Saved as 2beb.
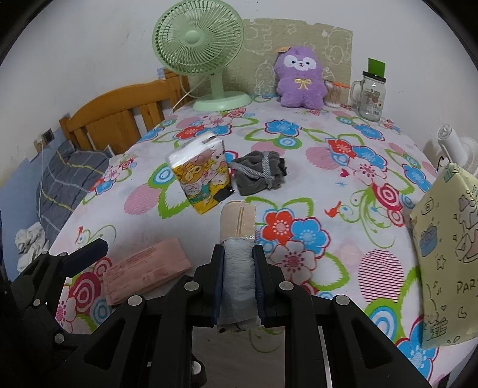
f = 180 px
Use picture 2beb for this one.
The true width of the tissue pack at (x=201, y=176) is five centimetres.
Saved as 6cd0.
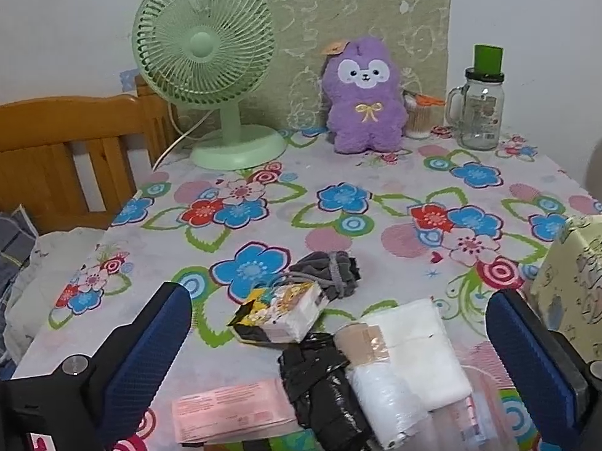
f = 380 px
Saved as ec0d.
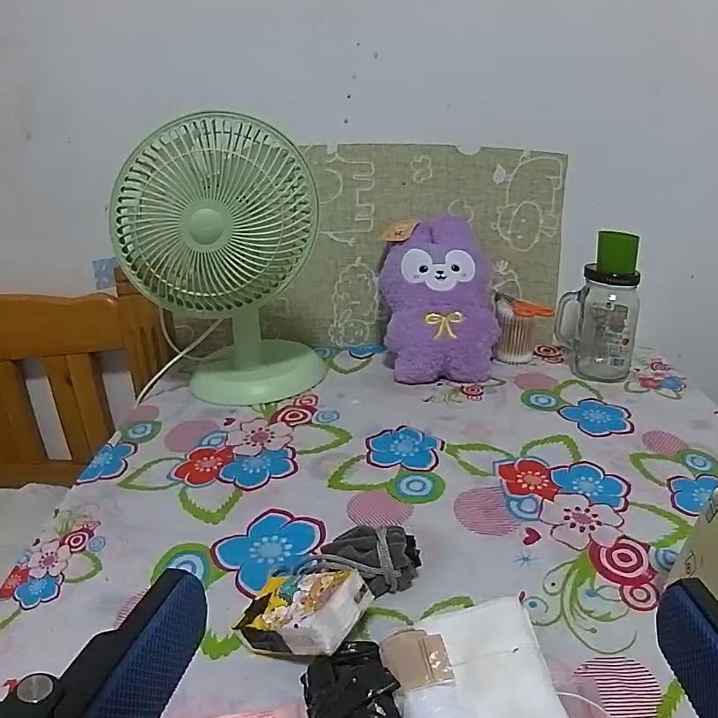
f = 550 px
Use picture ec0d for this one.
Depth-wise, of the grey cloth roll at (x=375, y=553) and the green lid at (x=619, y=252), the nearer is the grey cloth roll.
